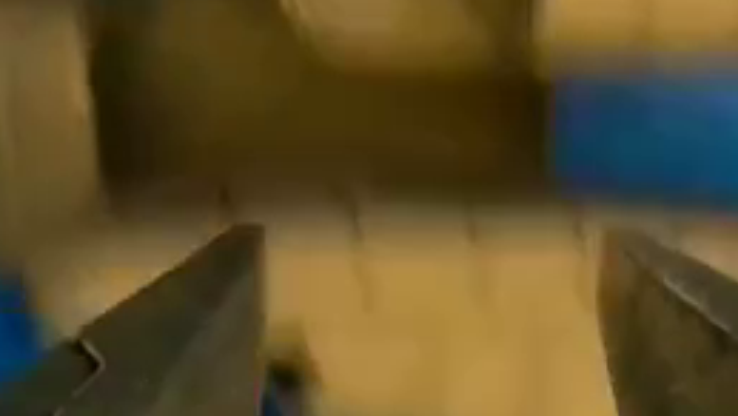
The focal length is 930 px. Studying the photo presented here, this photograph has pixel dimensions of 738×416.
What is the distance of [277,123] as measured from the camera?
0.814 ft

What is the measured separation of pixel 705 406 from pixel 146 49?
190 mm

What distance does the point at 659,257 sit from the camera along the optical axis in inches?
3.63

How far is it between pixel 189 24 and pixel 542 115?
10.1 cm

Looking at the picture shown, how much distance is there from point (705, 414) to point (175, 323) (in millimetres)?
46

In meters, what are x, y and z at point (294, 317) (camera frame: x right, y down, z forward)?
(-0.015, 0.022, 0.194)

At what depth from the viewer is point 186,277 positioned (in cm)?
8.8

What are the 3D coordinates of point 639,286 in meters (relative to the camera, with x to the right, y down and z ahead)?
(0.026, 0.007, 0.092)

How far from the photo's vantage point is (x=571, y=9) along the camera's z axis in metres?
0.192

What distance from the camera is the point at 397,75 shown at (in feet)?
0.803

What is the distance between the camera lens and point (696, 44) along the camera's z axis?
0.200 meters

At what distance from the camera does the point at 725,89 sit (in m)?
0.268

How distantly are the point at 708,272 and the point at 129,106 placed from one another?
18.4 centimetres

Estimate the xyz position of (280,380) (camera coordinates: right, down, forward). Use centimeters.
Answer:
(-1.9, 3.5, 19.7)

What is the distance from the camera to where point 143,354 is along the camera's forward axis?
0.235 ft

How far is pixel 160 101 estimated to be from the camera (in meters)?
0.244
